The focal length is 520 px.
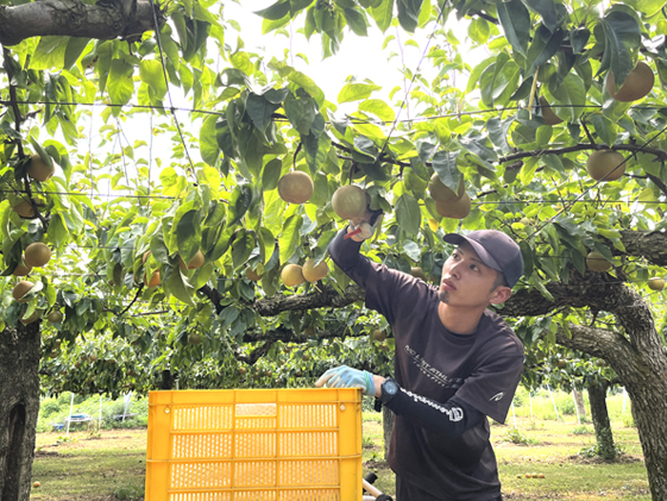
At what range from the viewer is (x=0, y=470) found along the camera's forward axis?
4975mm

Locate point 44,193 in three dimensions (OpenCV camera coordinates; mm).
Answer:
(-1390, -275, 2458)

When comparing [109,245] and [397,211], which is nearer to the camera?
[397,211]

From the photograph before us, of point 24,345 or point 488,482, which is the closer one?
point 488,482

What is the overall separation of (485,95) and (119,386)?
15.4 m

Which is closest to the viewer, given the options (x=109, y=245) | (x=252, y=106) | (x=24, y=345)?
(x=252, y=106)

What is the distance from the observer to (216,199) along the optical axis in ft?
6.83

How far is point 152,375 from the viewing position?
1158 cm

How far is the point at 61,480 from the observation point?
1156cm

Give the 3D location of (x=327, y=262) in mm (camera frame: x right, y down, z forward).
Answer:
(-39, 74, 3262)

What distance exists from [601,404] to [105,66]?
623 inches

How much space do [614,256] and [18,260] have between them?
4011 mm

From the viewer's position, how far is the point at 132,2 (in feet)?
5.05

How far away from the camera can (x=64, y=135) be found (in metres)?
2.26

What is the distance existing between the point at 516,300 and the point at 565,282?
0.87 meters

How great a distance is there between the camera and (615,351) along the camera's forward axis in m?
5.37

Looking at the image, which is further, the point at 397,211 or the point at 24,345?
the point at 24,345

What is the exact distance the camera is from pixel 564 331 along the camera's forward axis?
546 centimetres

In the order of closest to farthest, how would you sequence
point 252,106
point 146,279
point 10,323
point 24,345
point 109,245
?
point 252,106, point 146,279, point 109,245, point 10,323, point 24,345

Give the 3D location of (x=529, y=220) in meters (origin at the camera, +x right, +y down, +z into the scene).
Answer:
(1.24, -0.19, 3.40)

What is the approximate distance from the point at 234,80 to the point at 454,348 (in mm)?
1413

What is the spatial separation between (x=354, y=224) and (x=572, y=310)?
13.8 ft

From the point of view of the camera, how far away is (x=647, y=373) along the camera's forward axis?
5.23 meters
